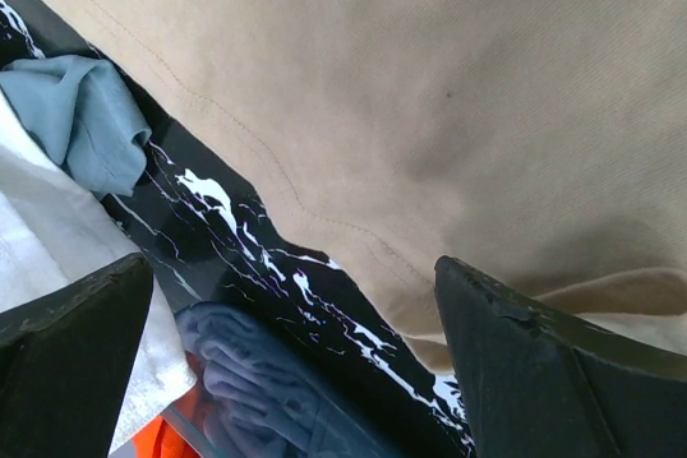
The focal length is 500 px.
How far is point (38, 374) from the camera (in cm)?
8.5
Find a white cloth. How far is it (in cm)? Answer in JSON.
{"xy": [9, 227], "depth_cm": 26.0}
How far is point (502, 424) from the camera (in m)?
0.100
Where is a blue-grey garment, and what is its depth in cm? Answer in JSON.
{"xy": [74, 106], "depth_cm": 25.4}
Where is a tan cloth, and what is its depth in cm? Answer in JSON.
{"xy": [434, 74], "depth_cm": 12.2}
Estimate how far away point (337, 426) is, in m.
0.256
